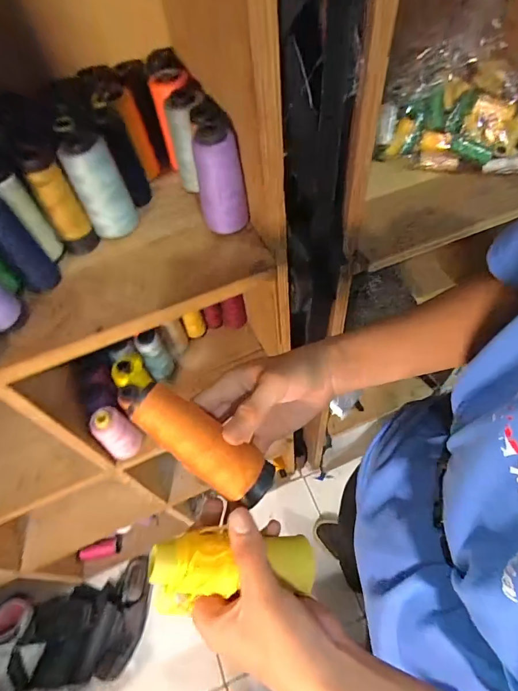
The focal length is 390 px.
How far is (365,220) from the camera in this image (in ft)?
1.693

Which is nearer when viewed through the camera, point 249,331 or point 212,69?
point 212,69

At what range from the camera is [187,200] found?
52.2cm

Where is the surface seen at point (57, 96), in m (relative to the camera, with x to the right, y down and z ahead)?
(-0.236, -0.291, 0.458)

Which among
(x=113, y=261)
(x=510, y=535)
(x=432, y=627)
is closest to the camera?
(x=510, y=535)

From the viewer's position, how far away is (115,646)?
1070 mm

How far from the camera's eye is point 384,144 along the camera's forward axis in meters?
0.575

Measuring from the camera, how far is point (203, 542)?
10.30 inches

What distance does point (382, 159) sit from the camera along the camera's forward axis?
591 millimetres

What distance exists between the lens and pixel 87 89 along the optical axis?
1.548 ft

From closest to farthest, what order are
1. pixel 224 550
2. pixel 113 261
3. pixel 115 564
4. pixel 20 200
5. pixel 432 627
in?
pixel 224 550 < pixel 432 627 < pixel 20 200 < pixel 113 261 < pixel 115 564

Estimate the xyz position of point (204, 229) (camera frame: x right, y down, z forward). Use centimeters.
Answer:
(-6.8, -14.4, 48.5)

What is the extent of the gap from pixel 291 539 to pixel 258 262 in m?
0.285

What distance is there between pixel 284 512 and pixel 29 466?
77.8 centimetres

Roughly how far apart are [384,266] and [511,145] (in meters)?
0.250

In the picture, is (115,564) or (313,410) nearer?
(313,410)

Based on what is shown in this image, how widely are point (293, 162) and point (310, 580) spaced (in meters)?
0.388

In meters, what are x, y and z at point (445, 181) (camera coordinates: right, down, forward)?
(0.268, -0.237, 0.564)

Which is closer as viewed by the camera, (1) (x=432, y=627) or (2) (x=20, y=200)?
(1) (x=432, y=627)

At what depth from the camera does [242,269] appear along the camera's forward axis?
0.444 meters

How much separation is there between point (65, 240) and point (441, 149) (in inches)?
20.27

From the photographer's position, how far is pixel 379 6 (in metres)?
0.288

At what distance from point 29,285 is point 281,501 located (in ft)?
3.431
